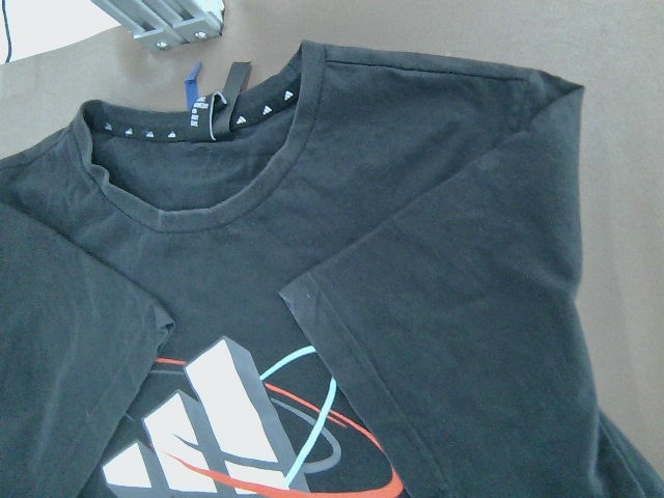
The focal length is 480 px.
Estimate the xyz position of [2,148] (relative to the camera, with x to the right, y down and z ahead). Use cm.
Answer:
(-28.6, -8.5, 41.3)

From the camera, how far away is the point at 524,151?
0.27 meters

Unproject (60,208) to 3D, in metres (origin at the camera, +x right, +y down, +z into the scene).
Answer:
(-0.215, -0.031, 0.378)

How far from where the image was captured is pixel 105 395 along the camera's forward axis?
345 millimetres

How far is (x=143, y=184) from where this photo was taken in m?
0.36

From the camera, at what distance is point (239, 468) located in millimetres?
310

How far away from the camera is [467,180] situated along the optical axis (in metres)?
0.28

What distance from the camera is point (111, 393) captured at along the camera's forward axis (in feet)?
1.13

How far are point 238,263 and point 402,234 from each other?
114mm

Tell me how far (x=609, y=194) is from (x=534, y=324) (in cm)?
8.3

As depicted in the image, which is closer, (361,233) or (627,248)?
(627,248)

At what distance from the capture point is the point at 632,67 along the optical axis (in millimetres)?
268

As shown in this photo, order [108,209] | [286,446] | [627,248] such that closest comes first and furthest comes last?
1. [627,248]
2. [286,446]
3. [108,209]

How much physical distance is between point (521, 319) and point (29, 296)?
36.3 cm

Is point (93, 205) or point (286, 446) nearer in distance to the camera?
point (286, 446)

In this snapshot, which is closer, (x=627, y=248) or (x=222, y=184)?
(x=627, y=248)

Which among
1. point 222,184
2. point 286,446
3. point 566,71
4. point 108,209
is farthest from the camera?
point 108,209

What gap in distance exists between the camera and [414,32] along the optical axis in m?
0.31

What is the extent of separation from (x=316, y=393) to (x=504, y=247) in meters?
0.14

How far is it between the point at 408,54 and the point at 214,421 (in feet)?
0.89

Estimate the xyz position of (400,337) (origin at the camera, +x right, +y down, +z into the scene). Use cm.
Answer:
(4.0, 5.4, 28.6)

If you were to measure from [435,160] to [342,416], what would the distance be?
0.549 ft

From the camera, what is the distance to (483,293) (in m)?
0.27
